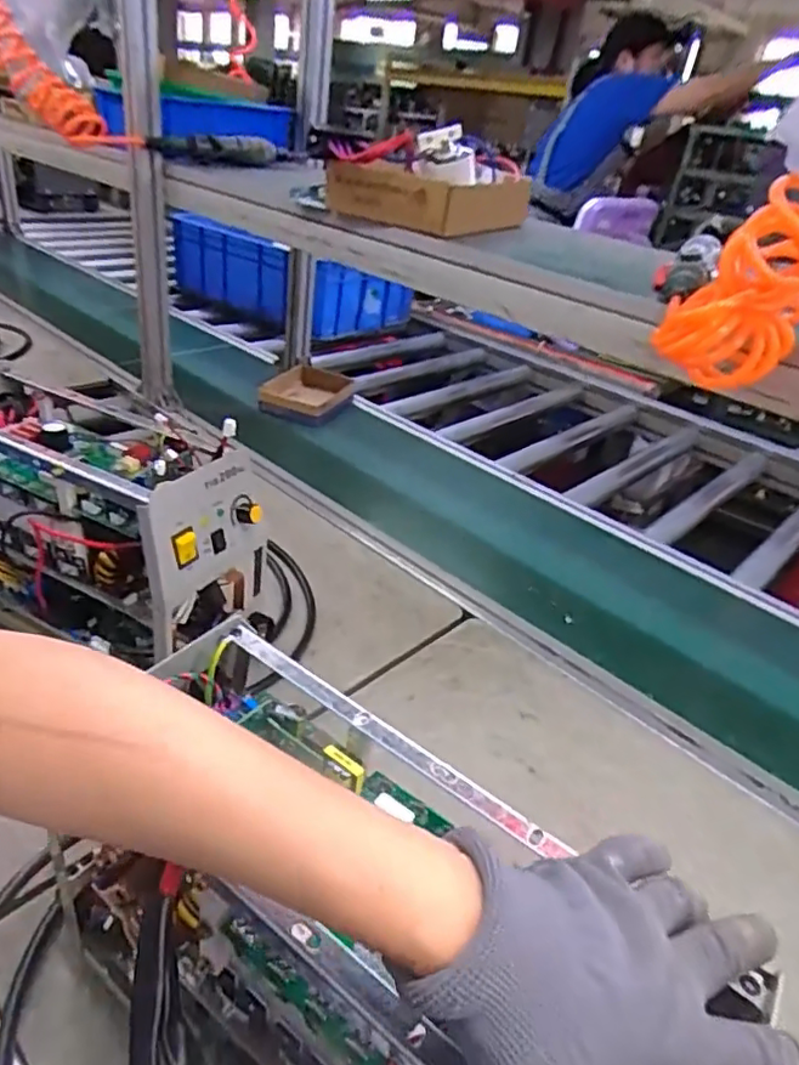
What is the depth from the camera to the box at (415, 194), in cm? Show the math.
Edges: (325, 190), (528, 213)
True span parallel to the image plane ≈ 25.8 cm
Span in pixels = √((528 − 325)² + (213 − 190)²) = 204 px
Focal length ≈ 680 px
Distance from the camera = focal length × true span ÷ span in pixels = 680 × 25.8 ÷ 204 = 86.0 cm
